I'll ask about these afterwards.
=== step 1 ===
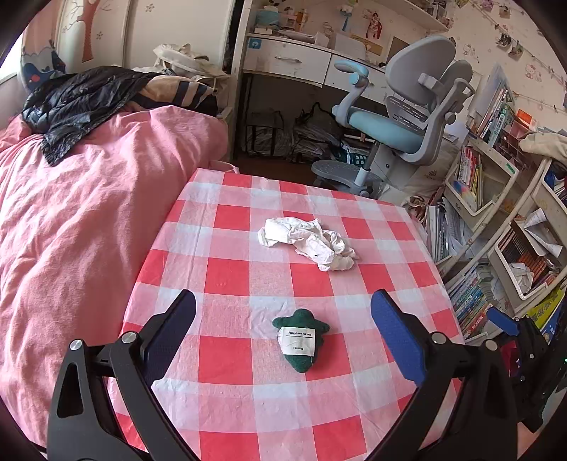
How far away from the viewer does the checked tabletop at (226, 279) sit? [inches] Approximately 10.4in
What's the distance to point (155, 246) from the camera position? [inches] Approximately 10.5in
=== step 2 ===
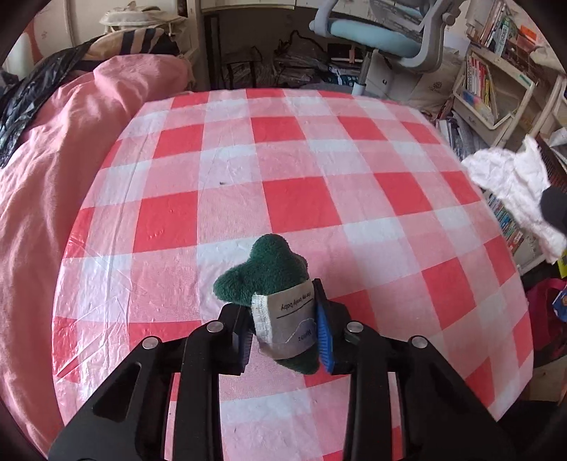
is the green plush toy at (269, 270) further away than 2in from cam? Yep
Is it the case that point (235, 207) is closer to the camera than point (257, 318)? Nope
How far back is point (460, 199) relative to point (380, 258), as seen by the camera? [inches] Approximately 1.7in
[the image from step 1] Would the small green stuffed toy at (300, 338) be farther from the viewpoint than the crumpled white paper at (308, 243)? Nope
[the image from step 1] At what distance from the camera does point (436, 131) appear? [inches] Approximately 21.3in
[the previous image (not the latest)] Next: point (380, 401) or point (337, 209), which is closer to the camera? Point (380, 401)
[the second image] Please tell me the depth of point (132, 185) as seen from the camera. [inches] Approximately 6.8in
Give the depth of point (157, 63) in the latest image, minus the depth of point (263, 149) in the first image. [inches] -40.8in
